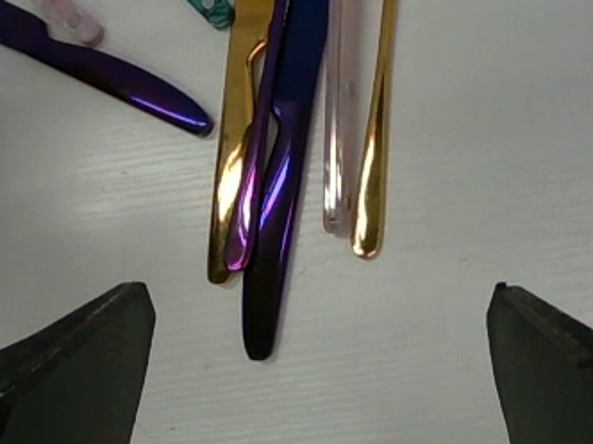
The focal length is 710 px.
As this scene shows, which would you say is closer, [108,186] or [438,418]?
[438,418]

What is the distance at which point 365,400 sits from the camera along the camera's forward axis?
26.3 centimetres

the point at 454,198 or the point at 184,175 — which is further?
the point at 184,175

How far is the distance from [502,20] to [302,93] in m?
0.083

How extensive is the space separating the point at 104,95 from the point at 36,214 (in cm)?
6.0

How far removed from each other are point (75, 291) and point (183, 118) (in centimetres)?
8.6

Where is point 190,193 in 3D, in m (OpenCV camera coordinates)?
(-0.044, -0.012, 0.293)

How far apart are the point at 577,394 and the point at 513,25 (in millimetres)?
205

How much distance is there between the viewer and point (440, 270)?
0.263 meters

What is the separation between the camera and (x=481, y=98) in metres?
0.268

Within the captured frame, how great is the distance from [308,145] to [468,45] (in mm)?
74

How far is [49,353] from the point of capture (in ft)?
0.337

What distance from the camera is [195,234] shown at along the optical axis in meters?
0.290

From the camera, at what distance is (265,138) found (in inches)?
11.18

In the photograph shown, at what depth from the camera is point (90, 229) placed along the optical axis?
30.3 cm

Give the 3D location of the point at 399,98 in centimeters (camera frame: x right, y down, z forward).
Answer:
(4.1, -4.9, 27.6)

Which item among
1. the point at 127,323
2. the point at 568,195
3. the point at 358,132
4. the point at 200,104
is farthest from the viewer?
the point at 200,104

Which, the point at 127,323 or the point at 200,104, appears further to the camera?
the point at 200,104

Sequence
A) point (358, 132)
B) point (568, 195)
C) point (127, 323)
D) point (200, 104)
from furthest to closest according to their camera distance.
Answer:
point (200, 104), point (358, 132), point (568, 195), point (127, 323)

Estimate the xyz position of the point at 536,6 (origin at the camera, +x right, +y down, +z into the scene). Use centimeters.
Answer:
(9.3, -8.4, 26.7)

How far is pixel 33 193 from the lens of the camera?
1.027 feet

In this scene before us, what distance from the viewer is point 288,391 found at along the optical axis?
0.271m
